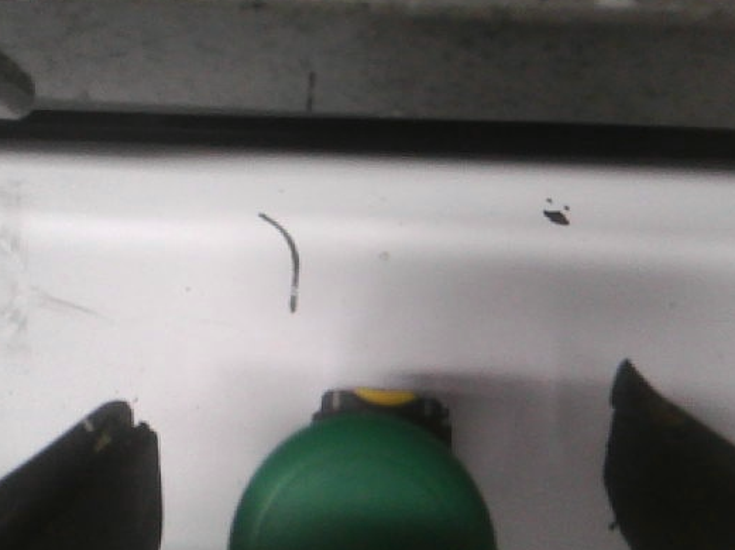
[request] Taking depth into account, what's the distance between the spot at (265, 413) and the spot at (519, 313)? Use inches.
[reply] approximately 2.8 inches
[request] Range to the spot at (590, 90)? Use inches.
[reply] approximately 5.1 inches
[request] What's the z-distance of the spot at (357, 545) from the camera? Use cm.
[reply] approximately 10.1 centimetres
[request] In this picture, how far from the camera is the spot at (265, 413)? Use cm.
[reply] approximately 18.3 centimetres
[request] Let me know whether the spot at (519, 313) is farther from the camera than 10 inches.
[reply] no
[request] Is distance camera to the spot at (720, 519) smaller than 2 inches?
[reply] no
